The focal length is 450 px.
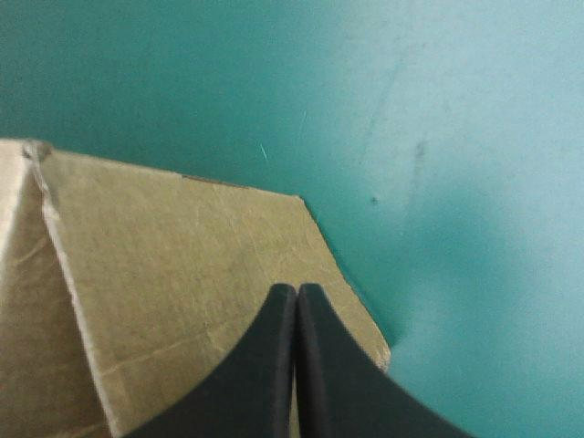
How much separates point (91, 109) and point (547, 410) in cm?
34.1

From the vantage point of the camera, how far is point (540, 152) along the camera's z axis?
23.1 centimetres

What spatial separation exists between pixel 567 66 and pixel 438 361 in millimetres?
167

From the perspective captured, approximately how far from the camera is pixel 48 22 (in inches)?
13.52

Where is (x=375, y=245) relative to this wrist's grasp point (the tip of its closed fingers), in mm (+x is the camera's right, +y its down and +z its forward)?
(48, -5, 139)

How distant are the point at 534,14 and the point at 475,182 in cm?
9.0

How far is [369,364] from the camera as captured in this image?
0.081m

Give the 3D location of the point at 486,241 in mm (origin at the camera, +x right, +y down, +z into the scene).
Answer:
(104, 23, 241)

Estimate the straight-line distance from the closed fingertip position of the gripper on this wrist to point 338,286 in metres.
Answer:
0.133

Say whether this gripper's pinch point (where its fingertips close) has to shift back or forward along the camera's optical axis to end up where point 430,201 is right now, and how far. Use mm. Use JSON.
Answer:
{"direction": "forward", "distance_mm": 128}

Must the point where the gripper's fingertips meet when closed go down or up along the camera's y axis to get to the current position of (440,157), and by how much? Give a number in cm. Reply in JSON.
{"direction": "up", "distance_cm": 5.4}

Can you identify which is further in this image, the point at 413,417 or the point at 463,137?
the point at 463,137

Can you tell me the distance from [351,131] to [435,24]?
0.238 feet

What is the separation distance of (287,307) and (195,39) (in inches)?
9.63

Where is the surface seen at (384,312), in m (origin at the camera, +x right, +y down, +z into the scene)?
(0.054, 0.066, 0.260)

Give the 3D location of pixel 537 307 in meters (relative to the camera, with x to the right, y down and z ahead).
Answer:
(0.126, 0.056, 0.233)

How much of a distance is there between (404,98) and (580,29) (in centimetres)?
8.9

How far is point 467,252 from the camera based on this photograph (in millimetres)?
244

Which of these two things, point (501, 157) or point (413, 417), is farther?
point (501, 157)

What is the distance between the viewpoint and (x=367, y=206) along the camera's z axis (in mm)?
263

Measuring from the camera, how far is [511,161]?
0.773ft

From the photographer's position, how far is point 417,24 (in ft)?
0.823

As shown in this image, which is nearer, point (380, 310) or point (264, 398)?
point (264, 398)

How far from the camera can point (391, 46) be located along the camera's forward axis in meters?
0.256

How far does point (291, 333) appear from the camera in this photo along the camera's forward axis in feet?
0.312
